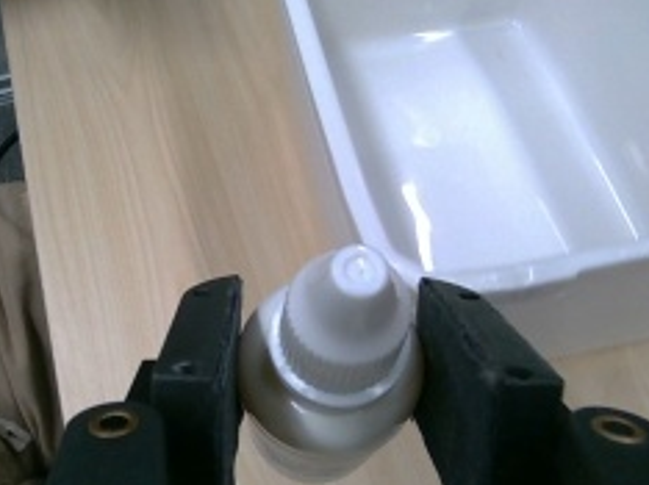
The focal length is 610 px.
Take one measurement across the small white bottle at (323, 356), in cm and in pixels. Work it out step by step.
Real size ≈ 2.8 cm
Opposite edges: (270, 297), (392, 433)
Apparent size = √((392 − 270)² + (433 − 297)²) = 183 px
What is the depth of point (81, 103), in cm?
36.6
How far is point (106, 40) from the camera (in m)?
0.39
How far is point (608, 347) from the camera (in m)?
0.28
